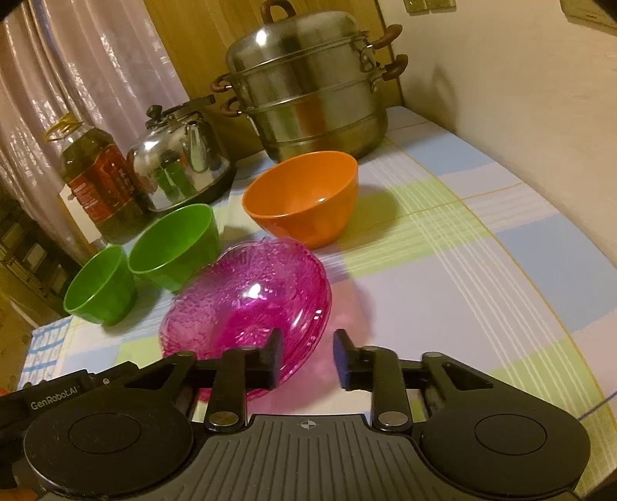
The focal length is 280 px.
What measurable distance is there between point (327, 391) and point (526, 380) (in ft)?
0.570

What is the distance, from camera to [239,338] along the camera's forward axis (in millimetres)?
301

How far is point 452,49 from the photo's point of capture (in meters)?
0.344

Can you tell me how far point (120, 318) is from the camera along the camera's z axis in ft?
1.309

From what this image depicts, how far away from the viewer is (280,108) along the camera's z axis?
42.2 cm

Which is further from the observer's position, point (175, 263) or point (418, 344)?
point (175, 263)

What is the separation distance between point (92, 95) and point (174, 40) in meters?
1.177

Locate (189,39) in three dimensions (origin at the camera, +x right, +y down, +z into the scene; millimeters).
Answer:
(-275, -530, 472)

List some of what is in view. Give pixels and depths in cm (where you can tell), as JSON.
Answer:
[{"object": "pink glass dish", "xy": [247, 305]}, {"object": "steel steamer pot", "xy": [309, 96], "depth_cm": 40.0}, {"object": "steel kettle", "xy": [181, 162], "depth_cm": 51.3}, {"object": "orange bowl", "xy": [305, 200]}, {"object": "oil bottle", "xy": [96, 174], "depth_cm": 49.2}]

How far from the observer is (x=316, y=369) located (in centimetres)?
25.2

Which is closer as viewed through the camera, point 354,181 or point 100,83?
point 354,181

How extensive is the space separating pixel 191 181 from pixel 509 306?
1.879 feet

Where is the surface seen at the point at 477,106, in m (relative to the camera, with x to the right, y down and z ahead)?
(0.288, -0.272, 0.369)

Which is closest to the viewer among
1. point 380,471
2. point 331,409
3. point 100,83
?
point 380,471

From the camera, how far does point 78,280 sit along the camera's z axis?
0.411m

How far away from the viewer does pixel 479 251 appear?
0.908 feet

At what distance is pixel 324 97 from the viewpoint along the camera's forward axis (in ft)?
1.309

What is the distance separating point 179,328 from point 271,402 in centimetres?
13.3
